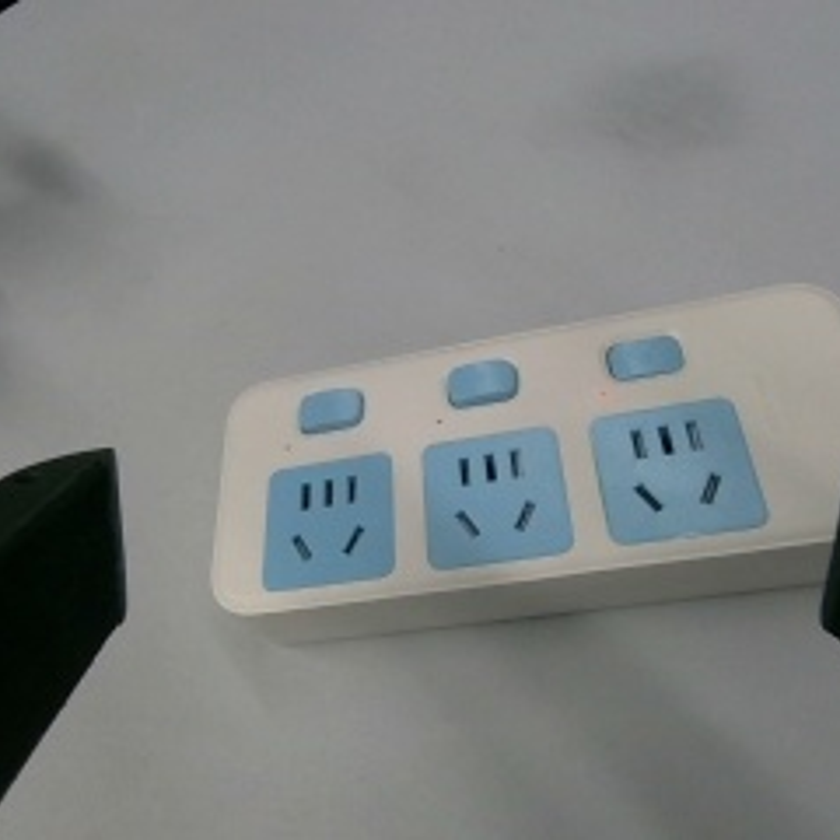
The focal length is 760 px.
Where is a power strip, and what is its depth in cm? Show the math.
Pixel: (593, 463)
Edge pixels: (540, 335), (573, 606)
Span in pixels = √((573 − 540)² + (606 − 335)²) = 273 px
Actual span ≈ 7.1 cm
Distance from the camera = focal length × actual span ÷ span in pixels = 760 × 7.1 ÷ 273 = 19.8 cm
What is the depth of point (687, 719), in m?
0.174
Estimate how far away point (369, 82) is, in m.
0.338
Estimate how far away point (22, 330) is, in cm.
31.5
